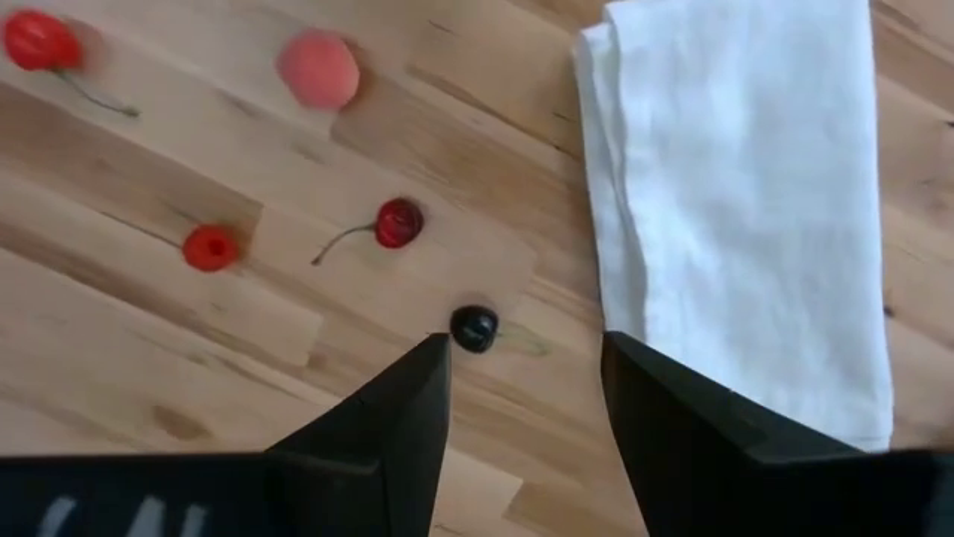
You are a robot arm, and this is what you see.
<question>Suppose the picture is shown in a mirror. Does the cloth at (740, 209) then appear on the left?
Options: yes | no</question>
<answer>yes</answer>
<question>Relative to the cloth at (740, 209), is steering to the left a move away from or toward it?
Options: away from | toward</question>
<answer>away from</answer>
